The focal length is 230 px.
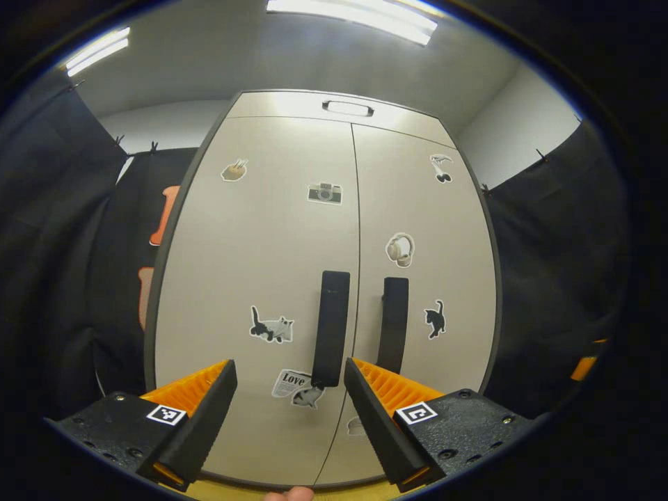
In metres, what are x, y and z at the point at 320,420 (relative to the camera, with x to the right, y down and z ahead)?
(-0.003, 0.263, 0.220)

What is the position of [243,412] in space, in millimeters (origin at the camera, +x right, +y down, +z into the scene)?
(-106, 245, 201)

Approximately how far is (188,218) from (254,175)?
0.13 metres

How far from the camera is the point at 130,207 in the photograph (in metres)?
0.60

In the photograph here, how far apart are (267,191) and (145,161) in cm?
94.0

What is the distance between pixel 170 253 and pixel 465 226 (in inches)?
19.53

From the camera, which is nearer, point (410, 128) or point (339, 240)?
point (339, 240)

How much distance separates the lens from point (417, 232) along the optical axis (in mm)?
342

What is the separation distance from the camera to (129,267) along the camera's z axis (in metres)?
0.55

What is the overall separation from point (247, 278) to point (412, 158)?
0.41 meters

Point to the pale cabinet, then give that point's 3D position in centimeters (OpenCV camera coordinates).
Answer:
[266, 278], at (-8.6, 4.1, 27.2)

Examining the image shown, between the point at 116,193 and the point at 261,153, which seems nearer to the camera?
the point at 261,153

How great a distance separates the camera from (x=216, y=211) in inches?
11.29

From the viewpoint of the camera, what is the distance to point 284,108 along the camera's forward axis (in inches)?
16.03

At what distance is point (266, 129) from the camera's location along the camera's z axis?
0.37 meters

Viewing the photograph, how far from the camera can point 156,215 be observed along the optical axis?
643 mm

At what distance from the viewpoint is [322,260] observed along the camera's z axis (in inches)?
11.68

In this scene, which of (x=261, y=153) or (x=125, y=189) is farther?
(x=125, y=189)
